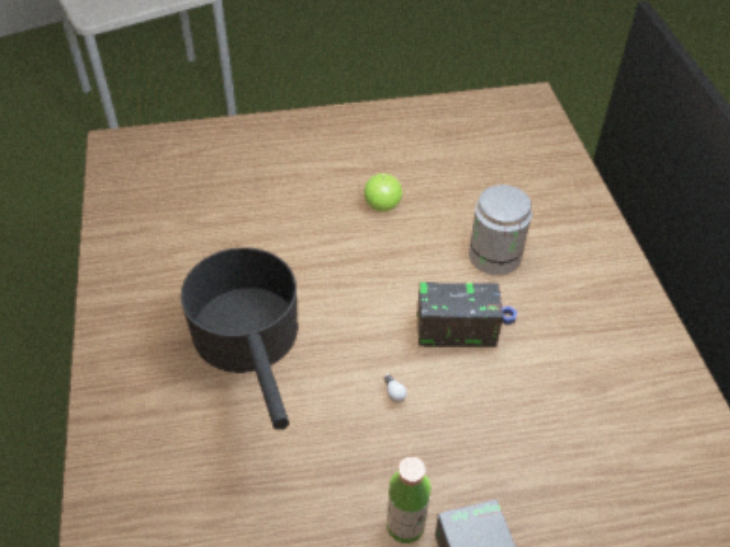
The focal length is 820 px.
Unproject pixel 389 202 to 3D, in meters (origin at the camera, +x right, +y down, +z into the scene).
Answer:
(0.041, -0.122, 1.402)

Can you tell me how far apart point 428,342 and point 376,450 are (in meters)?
0.195

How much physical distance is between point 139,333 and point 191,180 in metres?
0.352

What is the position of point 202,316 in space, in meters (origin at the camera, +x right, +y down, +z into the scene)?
(-0.255, 0.067, 1.277)

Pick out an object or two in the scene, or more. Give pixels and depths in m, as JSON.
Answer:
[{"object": "box", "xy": [460, 314], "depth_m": 1.195}, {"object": "jar", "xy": [499, 230], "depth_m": 1.261}, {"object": "pot", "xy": [241, 307], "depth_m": 1.291}]

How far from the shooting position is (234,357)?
1181 millimetres

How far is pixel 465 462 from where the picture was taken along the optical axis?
112.2 cm

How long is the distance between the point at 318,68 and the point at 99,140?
143.0 cm

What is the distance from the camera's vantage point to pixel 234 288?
131.1 centimetres

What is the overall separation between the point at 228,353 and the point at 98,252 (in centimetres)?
35.2

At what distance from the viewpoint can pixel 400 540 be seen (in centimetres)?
104.2

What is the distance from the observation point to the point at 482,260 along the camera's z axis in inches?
52.12

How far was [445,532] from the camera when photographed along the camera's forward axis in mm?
988

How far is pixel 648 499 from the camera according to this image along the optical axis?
1090mm

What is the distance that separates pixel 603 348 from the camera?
1.252 meters
